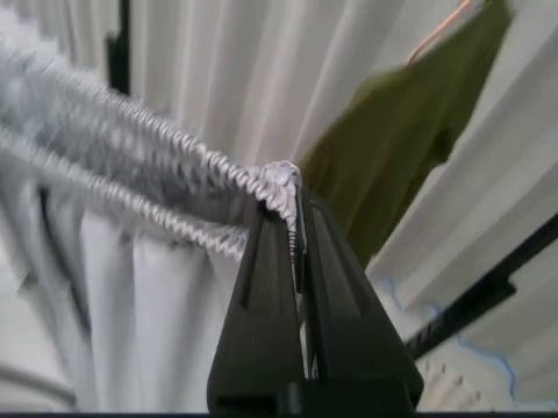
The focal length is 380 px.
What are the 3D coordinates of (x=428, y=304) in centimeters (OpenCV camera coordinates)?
(52.7, 33.9, 136.2)

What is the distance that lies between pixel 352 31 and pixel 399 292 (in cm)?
86.5

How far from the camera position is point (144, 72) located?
1.572 meters

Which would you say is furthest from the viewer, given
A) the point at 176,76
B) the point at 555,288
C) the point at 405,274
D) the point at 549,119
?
the point at 176,76

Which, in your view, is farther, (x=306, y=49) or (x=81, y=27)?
(x=81, y=27)

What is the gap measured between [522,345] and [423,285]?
14.48 inches

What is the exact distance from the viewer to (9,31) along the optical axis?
186.5cm

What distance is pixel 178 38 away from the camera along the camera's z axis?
4.796 ft

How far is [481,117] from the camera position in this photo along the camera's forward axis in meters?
0.960

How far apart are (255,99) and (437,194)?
0.719 m

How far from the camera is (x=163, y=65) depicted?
156.0 centimetres

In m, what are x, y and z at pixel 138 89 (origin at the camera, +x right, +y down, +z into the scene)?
(-0.625, -0.532, 1.642)

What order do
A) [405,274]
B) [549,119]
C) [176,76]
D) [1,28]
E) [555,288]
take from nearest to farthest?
[549,119], [555,288], [405,274], [176,76], [1,28]

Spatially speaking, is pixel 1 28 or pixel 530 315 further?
pixel 1 28

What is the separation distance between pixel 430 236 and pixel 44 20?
6.774ft

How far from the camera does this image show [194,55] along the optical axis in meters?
1.435

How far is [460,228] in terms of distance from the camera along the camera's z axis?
43.77 inches

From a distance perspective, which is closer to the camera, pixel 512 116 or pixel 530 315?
pixel 512 116

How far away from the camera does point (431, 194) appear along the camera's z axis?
1083 mm

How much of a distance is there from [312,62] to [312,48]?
4.1 cm

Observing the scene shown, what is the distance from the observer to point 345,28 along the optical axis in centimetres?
104.3

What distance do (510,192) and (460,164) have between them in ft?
0.458

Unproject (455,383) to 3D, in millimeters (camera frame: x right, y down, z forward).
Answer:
(343, 342, 751)
